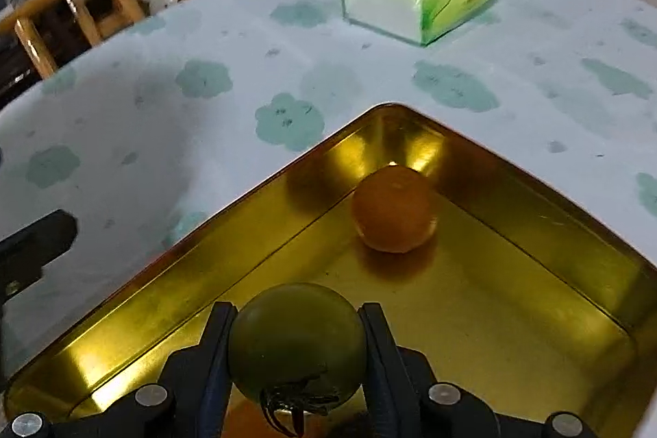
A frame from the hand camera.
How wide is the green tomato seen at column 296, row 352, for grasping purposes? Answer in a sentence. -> I'd say 3.3 centimeters.
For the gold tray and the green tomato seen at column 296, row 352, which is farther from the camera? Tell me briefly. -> Looks like the gold tray.
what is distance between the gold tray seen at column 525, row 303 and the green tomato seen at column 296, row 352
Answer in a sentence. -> My estimate is 13.3 centimeters.
